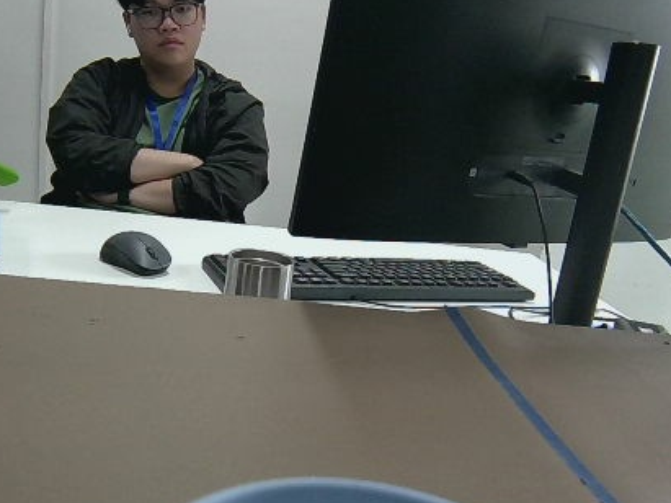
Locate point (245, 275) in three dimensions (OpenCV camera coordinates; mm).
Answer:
(-76, 20, 633)

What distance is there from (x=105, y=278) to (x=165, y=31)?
802mm

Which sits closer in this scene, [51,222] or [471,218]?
[471,218]

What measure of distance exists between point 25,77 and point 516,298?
1.85 metres

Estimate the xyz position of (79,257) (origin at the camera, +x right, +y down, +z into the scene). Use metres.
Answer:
(-0.339, 0.007, 0.975)

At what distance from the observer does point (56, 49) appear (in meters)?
2.32

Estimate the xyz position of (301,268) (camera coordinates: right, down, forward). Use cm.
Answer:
(-4.6, 2.3, 100.6)

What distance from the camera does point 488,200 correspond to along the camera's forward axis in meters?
0.76

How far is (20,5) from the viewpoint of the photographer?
2275 millimetres

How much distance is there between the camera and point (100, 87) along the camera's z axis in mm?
1621

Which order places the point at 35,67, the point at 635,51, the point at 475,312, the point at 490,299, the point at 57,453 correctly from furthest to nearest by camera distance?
the point at 35,67, the point at 490,299, the point at 635,51, the point at 475,312, the point at 57,453

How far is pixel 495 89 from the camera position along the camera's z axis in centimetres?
71.7

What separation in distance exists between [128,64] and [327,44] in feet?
3.81

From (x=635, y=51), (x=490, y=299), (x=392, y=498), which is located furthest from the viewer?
(x=490, y=299)

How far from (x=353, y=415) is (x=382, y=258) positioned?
703 mm

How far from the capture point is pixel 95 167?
1508 mm

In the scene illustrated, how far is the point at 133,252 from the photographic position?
3.122 ft

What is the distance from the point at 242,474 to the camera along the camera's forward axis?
0.35 m

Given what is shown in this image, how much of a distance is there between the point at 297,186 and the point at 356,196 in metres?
0.06

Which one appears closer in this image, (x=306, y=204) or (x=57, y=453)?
(x=57, y=453)

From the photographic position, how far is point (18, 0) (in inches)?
89.38

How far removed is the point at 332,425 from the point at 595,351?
276mm

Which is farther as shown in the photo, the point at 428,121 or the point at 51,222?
the point at 51,222
